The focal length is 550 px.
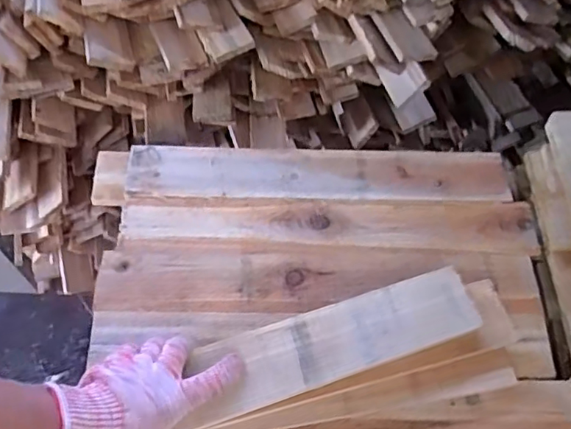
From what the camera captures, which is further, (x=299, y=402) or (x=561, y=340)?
(x=561, y=340)

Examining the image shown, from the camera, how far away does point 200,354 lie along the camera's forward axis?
540mm

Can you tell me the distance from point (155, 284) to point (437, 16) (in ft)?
2.170

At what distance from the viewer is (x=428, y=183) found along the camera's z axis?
683 mm

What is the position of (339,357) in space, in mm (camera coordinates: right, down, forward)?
(54, 143, 544)

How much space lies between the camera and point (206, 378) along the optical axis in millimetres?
505

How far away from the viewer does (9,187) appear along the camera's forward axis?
100.9 cm

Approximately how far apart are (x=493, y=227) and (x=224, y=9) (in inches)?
22.28

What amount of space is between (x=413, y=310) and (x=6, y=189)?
2.616 feet

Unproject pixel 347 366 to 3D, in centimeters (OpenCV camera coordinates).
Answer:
(6.2, 15.1, 54.1)

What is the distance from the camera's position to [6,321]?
4.134 ft

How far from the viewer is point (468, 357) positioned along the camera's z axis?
1.871 feet

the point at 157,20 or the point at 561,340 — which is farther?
the point at 157,20

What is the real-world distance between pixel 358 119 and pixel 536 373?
28.52 inches

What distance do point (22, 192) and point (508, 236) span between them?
2.769ft

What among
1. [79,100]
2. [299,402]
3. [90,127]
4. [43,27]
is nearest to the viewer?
[299,402]

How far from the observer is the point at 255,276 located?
62.0 cm

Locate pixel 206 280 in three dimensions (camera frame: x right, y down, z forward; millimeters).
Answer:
(-90, 75, 619)

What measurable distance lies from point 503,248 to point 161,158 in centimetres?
43.0

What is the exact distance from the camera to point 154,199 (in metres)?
0.662

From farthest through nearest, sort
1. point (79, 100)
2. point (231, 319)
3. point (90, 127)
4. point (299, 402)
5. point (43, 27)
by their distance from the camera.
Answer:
point (90, 127)
point (79, 100)
point (43, 27)
point (231, 319)
point (299, 402)

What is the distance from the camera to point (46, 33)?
2.876 ft

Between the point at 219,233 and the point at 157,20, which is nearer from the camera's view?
the point at 219,233
